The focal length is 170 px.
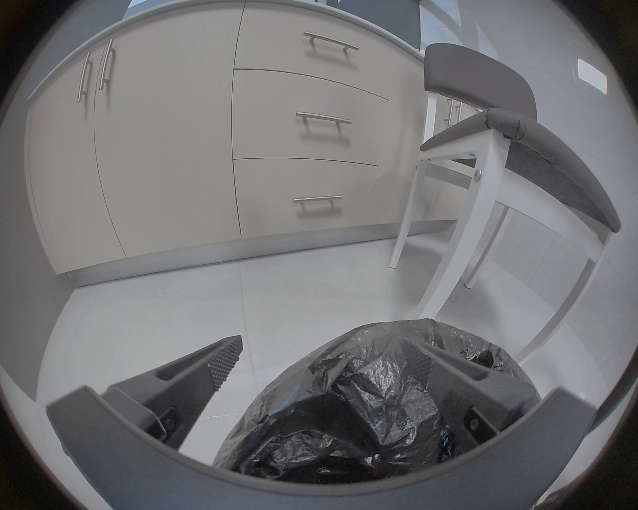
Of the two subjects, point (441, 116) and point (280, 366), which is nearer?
point (280, 366)

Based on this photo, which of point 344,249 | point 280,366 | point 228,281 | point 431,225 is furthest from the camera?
point 431,225

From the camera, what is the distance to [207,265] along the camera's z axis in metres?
0.54

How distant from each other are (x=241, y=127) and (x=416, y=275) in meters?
0.72

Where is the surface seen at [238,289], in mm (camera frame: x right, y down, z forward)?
(-236, 99, 472)

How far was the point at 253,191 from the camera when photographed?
43.1cm

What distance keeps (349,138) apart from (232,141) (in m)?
0.32

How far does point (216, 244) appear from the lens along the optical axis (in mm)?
476

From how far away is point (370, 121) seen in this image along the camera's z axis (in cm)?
43.0

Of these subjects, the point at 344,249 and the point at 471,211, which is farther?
the point at 344,249

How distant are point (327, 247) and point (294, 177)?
0.34 m

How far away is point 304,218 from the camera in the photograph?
21.36 inches

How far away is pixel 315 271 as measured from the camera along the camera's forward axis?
0.58 m

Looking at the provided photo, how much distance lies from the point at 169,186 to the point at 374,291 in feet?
2.12

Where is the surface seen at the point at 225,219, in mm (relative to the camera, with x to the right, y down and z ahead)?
(-259, -100, 439)

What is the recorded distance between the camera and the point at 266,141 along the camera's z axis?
1.224ft

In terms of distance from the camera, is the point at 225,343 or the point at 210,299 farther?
the point at 210,299

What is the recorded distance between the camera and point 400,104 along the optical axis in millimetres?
424

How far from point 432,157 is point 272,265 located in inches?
21.85

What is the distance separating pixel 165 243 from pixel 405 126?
2.809 ft

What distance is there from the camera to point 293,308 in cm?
43.6

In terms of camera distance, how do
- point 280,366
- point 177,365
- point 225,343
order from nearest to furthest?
1. point 177,365
2. point 225,343
3. point 280,366

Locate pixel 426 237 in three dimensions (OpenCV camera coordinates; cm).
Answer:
(63.2, -10.5, 90.8)
